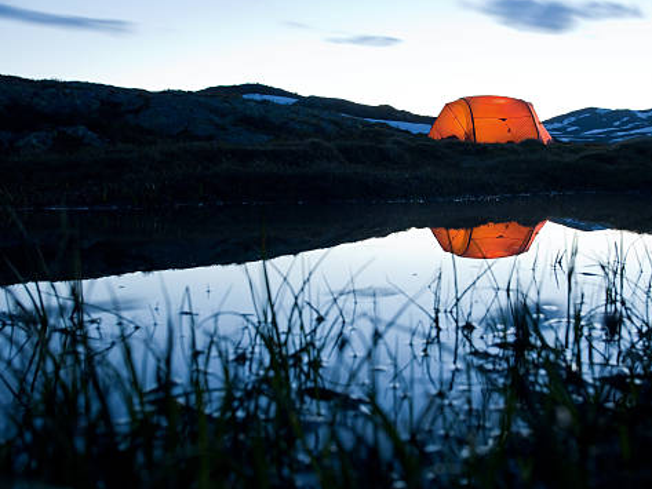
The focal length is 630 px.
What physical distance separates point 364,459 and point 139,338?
2.36 metres

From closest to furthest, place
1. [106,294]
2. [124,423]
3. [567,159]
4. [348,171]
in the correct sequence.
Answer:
1. [124,423]
2. [106,294]
3. [348,171]
4. [567,159]

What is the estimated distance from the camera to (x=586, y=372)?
3.52m

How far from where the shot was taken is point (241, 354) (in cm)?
369

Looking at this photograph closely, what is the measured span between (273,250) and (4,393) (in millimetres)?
5381

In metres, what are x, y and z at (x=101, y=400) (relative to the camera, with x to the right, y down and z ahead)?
(-0.87, 0.61, 2.49)

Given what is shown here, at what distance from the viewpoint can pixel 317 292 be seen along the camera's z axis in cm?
554

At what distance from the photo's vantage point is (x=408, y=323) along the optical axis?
15.4 ft

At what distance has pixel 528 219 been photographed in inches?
504

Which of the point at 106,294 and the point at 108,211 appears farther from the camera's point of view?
the point at 108,211

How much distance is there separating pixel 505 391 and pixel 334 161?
60.0 feet

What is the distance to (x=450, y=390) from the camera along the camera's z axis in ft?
11.0

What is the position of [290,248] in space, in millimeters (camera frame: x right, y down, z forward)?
(-490, 57, 8674)

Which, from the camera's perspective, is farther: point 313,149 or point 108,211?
point 313,149

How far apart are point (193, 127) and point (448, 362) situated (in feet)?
94.3

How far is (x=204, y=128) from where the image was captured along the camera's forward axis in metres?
31.0

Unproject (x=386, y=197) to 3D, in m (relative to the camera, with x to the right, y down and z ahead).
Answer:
(1.65, -1.28, 17.09)

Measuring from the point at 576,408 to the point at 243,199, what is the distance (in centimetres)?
1354

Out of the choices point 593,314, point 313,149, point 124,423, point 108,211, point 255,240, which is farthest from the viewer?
point 313,149

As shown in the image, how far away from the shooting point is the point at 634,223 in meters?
11.9

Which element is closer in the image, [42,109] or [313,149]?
[313,149]

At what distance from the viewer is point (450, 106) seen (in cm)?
3805

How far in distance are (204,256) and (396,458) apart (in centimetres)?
585
